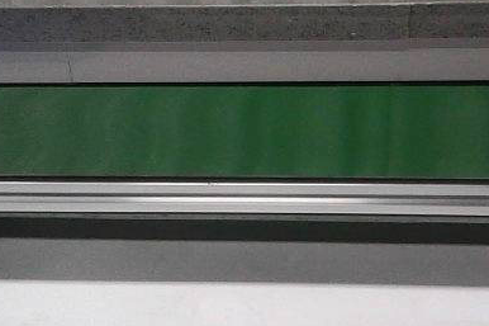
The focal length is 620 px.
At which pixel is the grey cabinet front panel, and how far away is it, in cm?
(438, 61), 67.9 cm
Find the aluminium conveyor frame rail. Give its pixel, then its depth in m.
(406, 199), 0.360 m
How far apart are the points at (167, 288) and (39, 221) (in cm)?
13.4
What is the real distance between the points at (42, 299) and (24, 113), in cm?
15.1
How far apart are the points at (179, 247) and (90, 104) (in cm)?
13.5
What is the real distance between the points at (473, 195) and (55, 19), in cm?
50.3
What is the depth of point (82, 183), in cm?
36.5
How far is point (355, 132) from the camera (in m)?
0.41
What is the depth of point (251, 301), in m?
0.36
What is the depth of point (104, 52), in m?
0.69
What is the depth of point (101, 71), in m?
0.70
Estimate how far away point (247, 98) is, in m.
0.47
